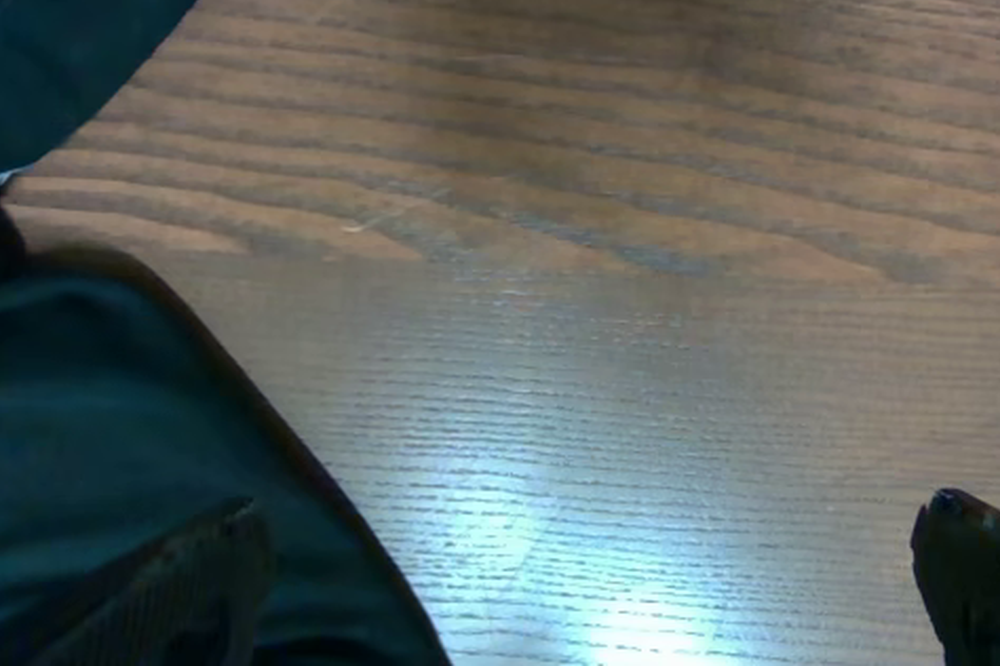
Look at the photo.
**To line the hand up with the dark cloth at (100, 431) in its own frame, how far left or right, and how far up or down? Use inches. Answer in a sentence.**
The alignment correction needed for the dark cloth at (100, 431) in the gripper frame is 6.5 inches left and 2.8 inches down.

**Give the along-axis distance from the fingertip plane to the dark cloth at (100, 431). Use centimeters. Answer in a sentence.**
The axial distance from the jaws to the dark cloth at (100, 431) is 11.0 centimeters.

